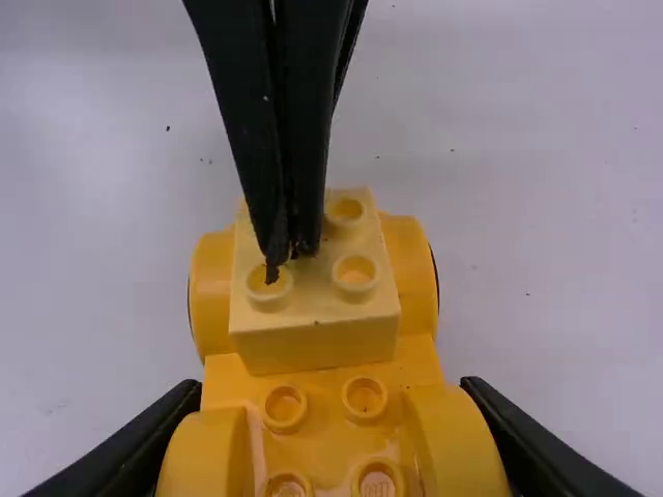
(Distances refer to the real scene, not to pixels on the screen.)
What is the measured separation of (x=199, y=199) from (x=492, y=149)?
0.381 ft

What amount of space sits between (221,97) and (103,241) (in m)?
0.100

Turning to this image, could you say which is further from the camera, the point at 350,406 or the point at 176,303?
the point at 176,303

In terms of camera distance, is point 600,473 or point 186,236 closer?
point 600,473

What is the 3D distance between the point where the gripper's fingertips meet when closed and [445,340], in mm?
36

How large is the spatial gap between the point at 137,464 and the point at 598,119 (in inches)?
8.04

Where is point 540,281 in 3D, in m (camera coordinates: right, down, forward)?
(0.063, 0.008, 0.122)

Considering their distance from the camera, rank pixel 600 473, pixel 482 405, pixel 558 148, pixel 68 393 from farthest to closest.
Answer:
pixel 558 148
pixel 68 393
pixel 482 405
pixel 600 473

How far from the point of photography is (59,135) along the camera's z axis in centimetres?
17.9

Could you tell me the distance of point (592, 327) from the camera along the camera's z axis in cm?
11.2

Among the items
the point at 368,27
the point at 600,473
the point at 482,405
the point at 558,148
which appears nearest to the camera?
the point at 600,473

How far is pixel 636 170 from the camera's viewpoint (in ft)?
0.501

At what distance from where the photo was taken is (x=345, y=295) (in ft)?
0.262

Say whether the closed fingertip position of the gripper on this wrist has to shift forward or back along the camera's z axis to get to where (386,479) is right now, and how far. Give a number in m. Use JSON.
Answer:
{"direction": "back", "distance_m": 0.021}

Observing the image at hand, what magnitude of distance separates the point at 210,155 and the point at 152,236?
0.148 ft

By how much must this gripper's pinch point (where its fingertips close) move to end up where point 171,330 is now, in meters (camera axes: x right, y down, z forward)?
(-0.047, -0.013, 0.021)

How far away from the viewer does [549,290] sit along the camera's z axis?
0.393 feet

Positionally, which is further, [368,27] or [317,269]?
[368,27]

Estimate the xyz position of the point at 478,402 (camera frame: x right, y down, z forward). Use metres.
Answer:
(0.029, 0.030, 0.080)

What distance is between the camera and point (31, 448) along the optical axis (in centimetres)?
9.6

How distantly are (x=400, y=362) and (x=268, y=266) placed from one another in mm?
36

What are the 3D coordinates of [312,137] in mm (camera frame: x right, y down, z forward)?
(-3, -19, 67)

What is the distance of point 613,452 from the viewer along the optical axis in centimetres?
9.2

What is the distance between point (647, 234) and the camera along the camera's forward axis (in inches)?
5.21

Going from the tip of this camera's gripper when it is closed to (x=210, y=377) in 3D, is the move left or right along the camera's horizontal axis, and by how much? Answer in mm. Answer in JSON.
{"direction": "left", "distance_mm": 27}

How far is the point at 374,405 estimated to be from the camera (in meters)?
0.083

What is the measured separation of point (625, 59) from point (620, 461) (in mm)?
205
